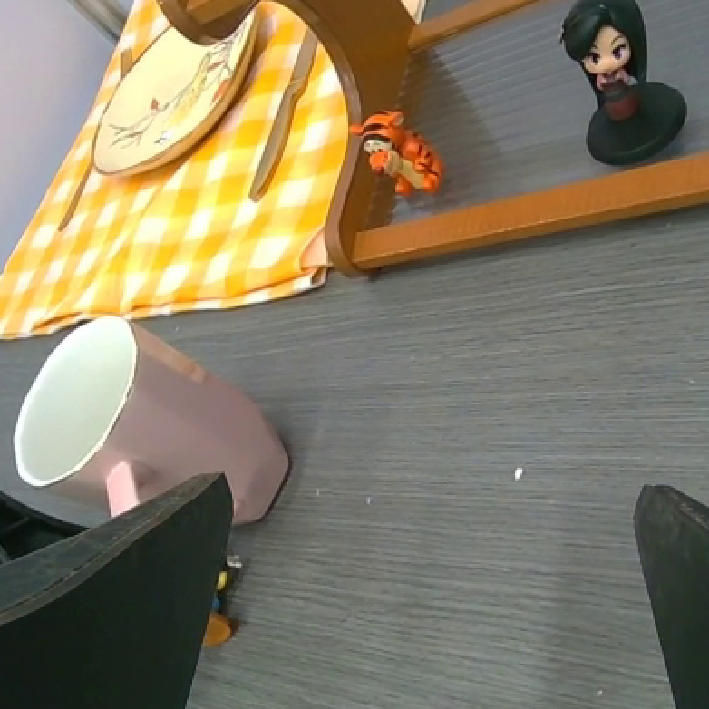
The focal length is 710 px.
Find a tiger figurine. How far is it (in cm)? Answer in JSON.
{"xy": [399, 153], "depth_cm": 36.5}
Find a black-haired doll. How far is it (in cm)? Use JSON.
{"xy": [639, 120], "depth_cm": 32.3}
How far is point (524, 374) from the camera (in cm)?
33.0
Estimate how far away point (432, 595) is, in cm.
30.8
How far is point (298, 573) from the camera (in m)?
0.352
